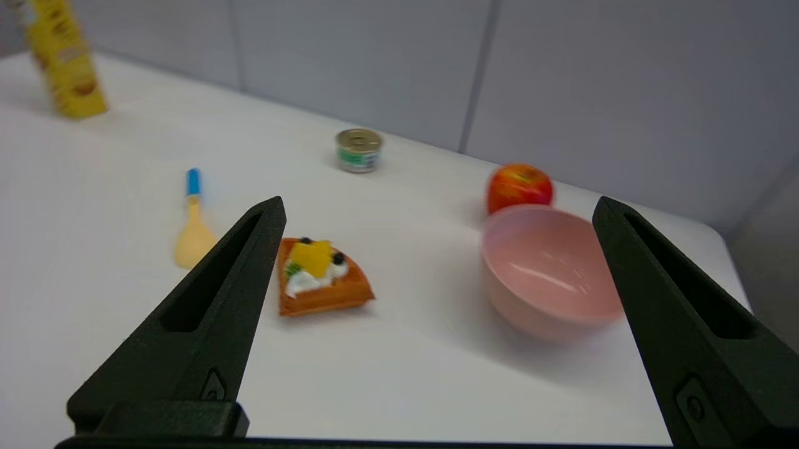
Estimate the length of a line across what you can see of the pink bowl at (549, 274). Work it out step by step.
Actual size ≈ 14.6 cm
Edges: (518, 205), (569, 341)
Size in pixels = √((569 - 518)² + (341 - 205)²) = 145 px
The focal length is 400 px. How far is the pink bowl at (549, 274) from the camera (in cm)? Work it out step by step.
Distance from the camera = focal length × actual size / size in pixels = 400 × 14.6 / 145 = 40.3 cm
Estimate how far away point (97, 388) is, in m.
0.066
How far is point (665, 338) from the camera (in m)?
0.089
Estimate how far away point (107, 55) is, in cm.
82.9
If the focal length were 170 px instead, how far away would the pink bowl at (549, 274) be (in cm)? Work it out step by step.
Distance from the camera = focal length × actual size / size in pixels = 170 × 14.6 / 145 = 17.1 cm
